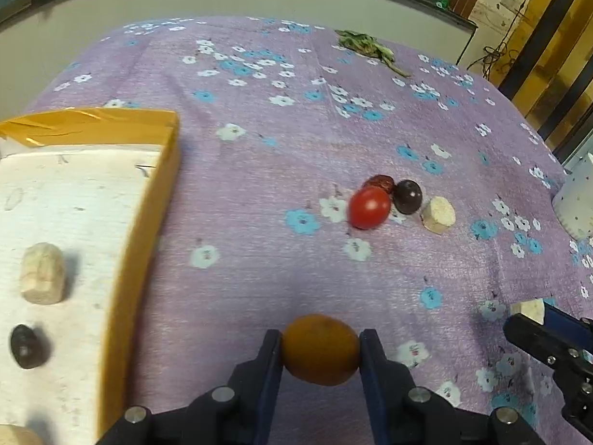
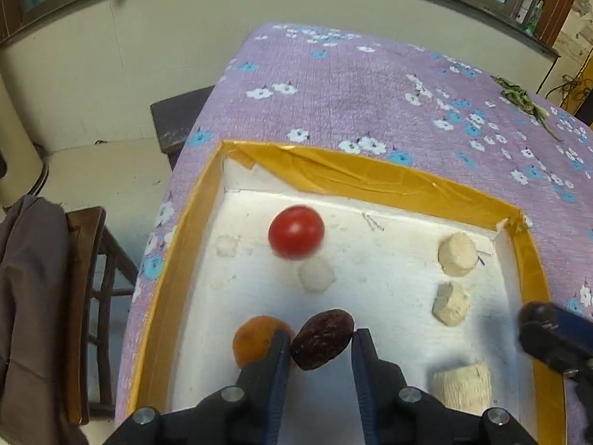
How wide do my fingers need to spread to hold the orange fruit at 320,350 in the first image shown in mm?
About 29 mm.
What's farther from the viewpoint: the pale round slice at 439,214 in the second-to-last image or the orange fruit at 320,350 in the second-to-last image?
I'd go with the pale round slice.
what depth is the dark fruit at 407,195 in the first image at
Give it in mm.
Its depth is about 221 mm.
